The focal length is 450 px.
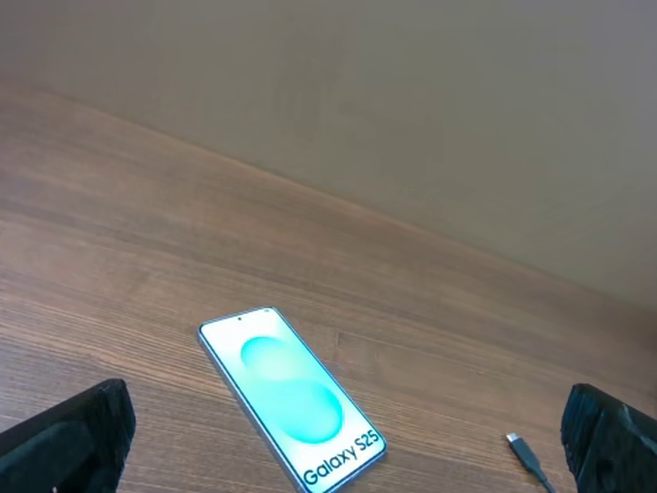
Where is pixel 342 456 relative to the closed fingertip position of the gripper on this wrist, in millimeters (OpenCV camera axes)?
(4, 98, 182)

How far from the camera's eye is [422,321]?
448mm

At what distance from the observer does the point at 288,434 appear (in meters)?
0.279

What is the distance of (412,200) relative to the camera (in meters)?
0.634

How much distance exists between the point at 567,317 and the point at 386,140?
34.3 cm

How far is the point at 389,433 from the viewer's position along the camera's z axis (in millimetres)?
315

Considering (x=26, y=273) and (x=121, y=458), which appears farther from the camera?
(x=26, y=273)

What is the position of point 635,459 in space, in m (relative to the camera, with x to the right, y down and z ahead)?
(0.051, 0.035, 0.069)

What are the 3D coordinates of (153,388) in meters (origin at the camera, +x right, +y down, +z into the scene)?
(-0.108, 0.088, 0.282)

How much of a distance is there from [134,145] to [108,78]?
104 mm

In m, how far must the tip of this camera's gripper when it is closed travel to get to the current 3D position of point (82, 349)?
0.253

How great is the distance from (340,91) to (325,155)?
0.287ft

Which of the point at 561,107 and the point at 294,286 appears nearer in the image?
the point at 294,286

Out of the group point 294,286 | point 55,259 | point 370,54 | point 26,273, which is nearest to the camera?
point 26,273

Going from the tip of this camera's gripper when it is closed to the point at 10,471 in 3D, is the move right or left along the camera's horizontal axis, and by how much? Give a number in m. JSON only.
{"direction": "left", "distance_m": 0.050}

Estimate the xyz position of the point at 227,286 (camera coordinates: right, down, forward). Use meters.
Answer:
(-0.086, 0.035, 0.388)

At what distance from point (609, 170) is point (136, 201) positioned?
0.604m

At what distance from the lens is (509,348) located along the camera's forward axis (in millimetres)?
465

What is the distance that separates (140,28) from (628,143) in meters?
0.641

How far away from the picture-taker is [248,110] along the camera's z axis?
0.579 meters

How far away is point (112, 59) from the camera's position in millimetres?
556

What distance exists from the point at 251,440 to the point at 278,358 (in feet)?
0.217

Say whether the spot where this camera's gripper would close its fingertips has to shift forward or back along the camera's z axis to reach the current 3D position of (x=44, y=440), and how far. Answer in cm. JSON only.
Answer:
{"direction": "back", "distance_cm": 2.4}

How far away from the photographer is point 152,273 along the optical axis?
0.371 m

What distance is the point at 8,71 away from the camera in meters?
0.571

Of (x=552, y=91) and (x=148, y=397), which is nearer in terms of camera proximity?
(x=148, y=397)

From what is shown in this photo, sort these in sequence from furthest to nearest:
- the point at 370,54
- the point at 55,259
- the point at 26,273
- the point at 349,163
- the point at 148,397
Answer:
1. the point at 349,163
2. the point at 370,54
3. the point at 55,259
4. the point at 26,273
5. the point at 148,397
